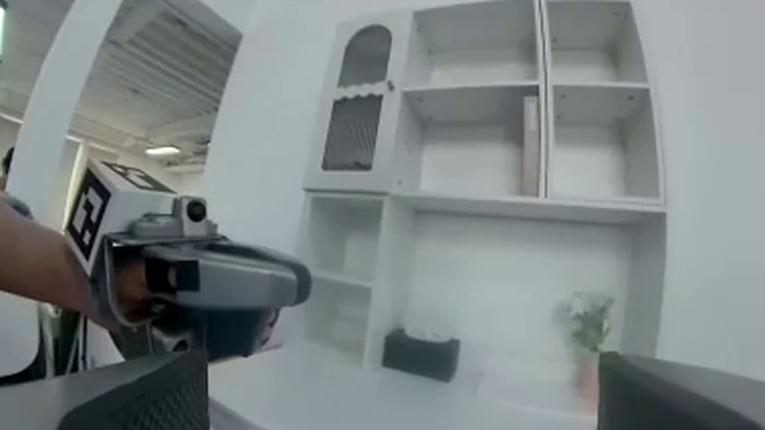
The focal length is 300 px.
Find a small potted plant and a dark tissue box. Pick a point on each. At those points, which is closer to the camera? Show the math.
Small potted plant: pixel (586, 336), depth: about 68.7 cm
Dark tissue box: pixel (418, 352), depth: about 81.3 cm
Comparison: 68.7 < 81.3
Closer to the camera: small potted plant
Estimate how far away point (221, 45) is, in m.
1.811
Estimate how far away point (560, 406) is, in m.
0.626
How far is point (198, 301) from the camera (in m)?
0.157
